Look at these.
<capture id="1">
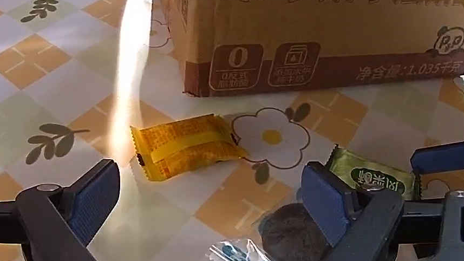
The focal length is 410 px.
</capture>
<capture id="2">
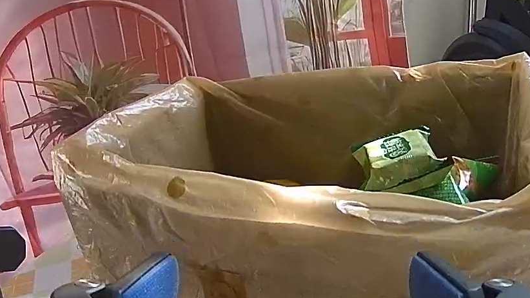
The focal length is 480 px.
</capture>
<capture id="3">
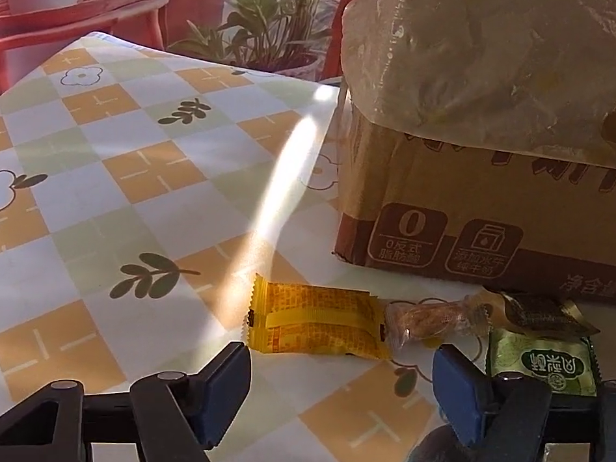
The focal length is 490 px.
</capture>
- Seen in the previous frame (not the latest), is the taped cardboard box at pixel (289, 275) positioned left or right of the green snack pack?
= left
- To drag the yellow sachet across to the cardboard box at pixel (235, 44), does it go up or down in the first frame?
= up
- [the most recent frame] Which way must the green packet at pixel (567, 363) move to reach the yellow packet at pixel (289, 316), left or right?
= left
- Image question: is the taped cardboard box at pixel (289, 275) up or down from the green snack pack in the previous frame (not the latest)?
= down
